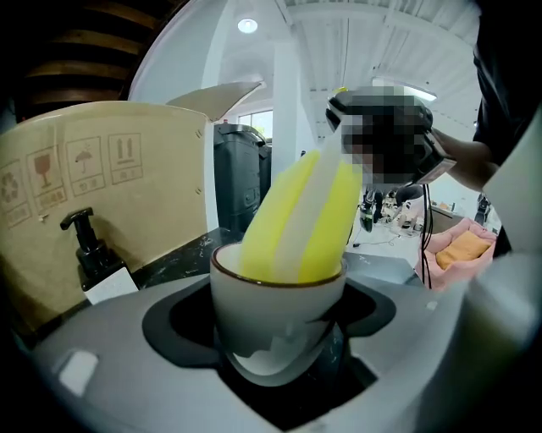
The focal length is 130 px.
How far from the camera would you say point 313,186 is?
0.065m

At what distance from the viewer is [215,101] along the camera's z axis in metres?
0.279

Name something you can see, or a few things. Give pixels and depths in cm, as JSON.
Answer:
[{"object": "white cup", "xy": [275, 326], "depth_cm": 5.2}]

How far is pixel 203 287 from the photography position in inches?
2.62

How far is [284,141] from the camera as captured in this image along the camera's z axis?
109.4 centimetres

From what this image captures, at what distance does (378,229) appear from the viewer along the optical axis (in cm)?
237.9

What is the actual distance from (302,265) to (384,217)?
13.722 feet

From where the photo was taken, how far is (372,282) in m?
0.063

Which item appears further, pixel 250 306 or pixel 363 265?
pixel 363 265

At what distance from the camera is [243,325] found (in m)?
0.055

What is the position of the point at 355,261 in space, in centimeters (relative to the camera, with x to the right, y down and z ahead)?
(16.5, 9.8, 21.7)

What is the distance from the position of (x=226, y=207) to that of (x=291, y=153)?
759 millimetres

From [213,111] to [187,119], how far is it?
116mm

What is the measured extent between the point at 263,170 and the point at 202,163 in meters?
1.127

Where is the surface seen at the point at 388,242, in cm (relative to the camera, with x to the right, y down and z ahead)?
(219.2, 56.2, 188.1)

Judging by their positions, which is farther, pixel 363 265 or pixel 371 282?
pixel 363 265

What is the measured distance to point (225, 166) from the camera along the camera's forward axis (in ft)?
2.411

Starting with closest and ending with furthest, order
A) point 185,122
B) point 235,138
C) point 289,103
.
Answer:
point 185,122, point 235,138, point 289,103
